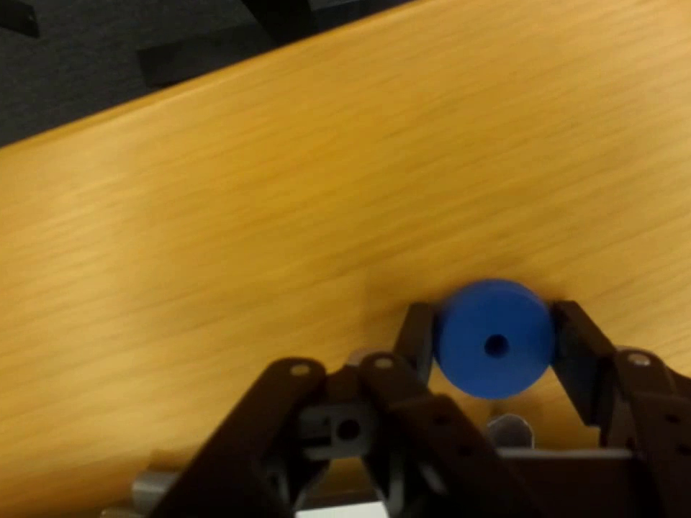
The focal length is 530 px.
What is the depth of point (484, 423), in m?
0.180
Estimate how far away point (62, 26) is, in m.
0.936
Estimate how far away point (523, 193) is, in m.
0.162
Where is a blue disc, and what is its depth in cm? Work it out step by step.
Pixel: (484, 316)
Endpoints: (494, 279), (494, 399)
Size in pixels = 399 - 279 = 120 px
True size ≈ 3.7 cm
Distance = focal length · true size / size in pixels = 530 · 3.7 / 120 = 16.3 cm
